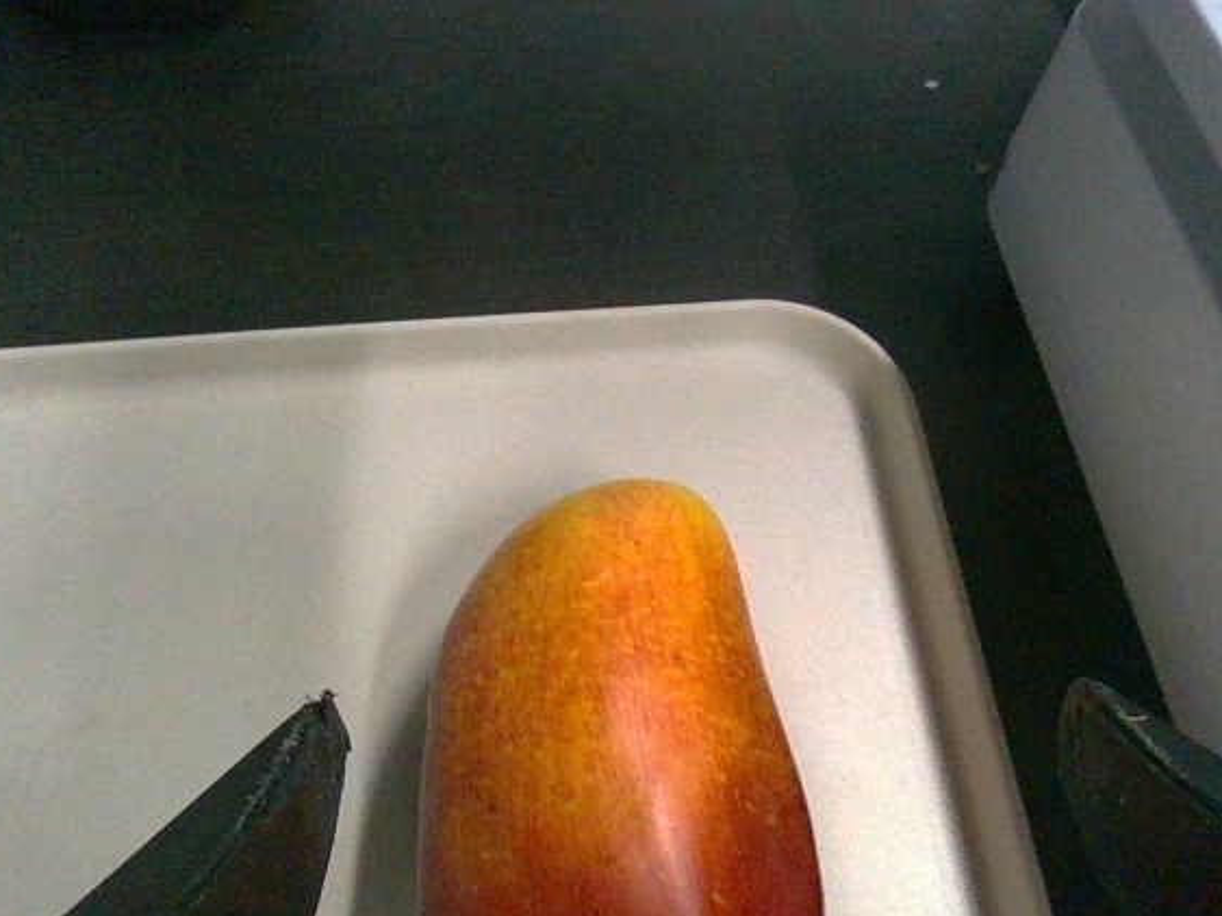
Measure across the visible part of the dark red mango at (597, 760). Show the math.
True size ≈ 5.6 cm
Edges: (424, 760), (793, 760)
Size in pixels = 793 − 424 = 369 px
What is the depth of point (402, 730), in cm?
17.7
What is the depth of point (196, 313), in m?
0.231
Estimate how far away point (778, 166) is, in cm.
25.6
